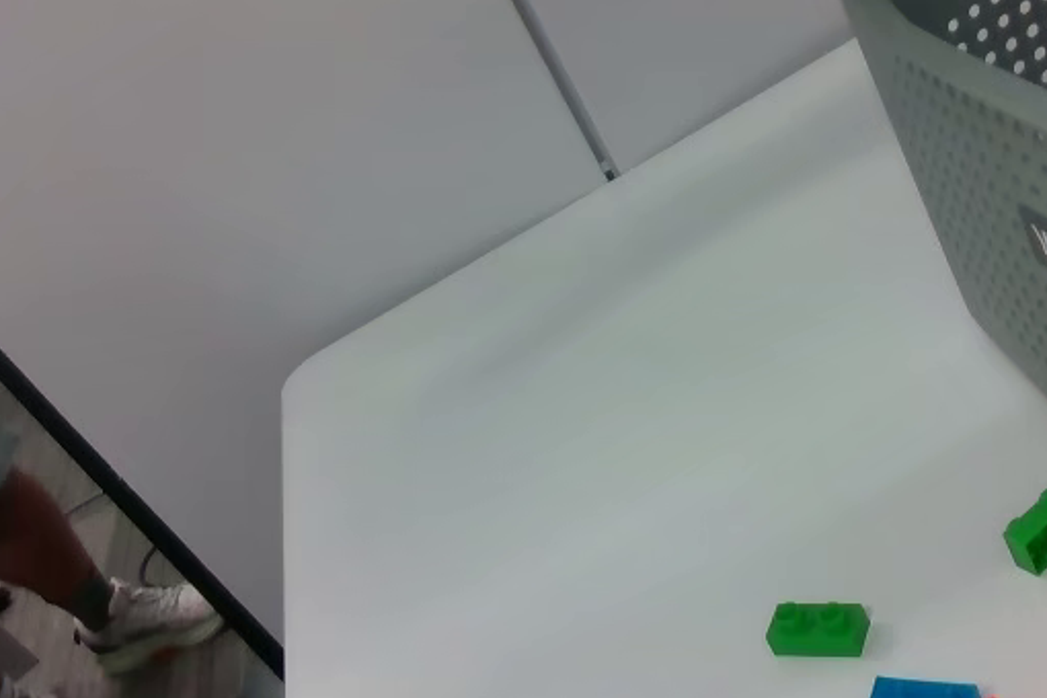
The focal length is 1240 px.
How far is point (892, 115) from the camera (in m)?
0.44
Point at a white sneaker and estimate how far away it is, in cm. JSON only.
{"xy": [152, 618], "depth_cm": 200.7}
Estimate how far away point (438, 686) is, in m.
0.50
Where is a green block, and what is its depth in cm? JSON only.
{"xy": [1037, 536], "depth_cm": 40.1}
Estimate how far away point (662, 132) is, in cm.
80.3
